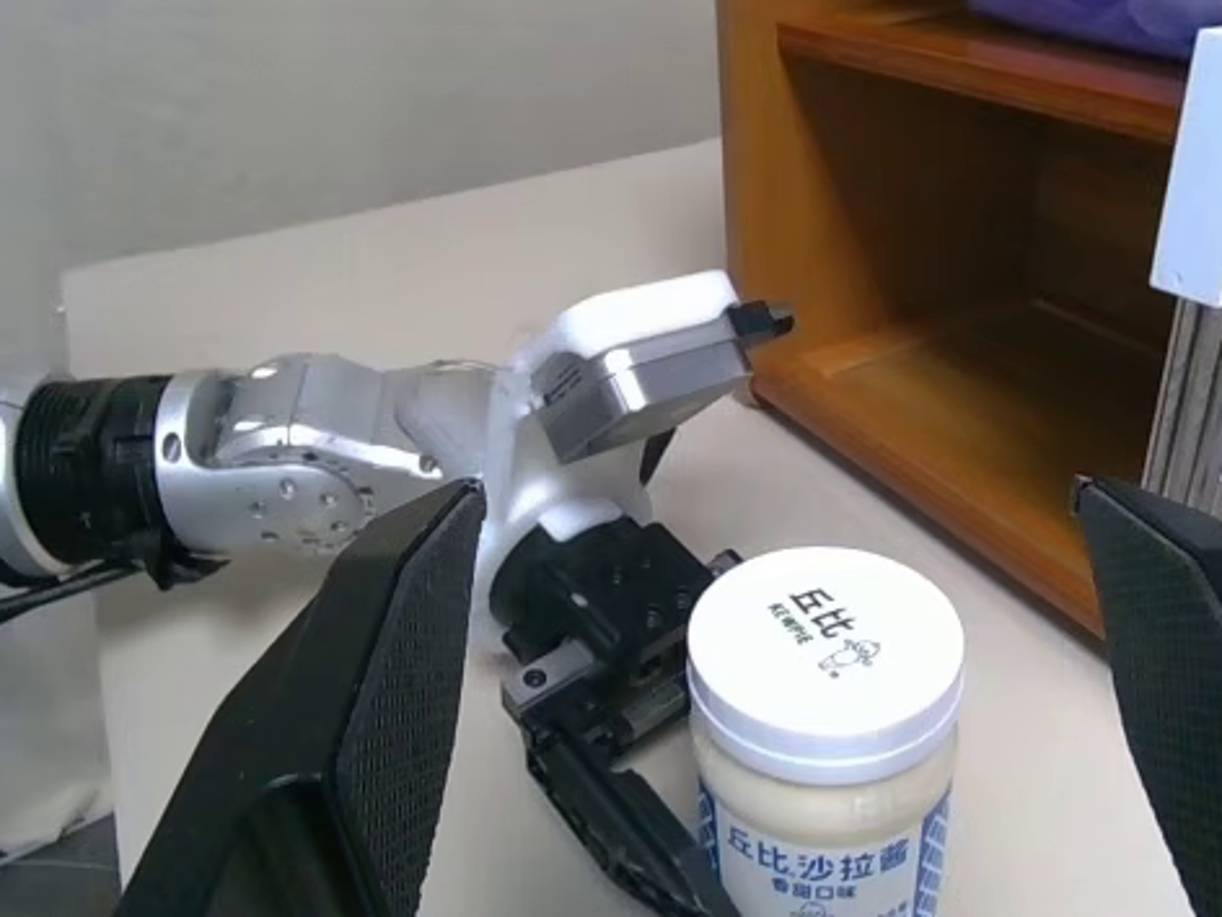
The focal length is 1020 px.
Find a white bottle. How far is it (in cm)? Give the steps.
Location: (824, 648)
Endpoints: (695, 752), (954, 752)
Apparent span = 954 − 695 = 259 px
Real span ≈ 5.0 cm
Distance = focal length × real span ÷ apparent span = 1020 × 5.0 ÷ 259 = 19.7 cm
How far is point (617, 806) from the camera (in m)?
0.231
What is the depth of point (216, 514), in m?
0.294
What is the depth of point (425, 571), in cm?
9.1
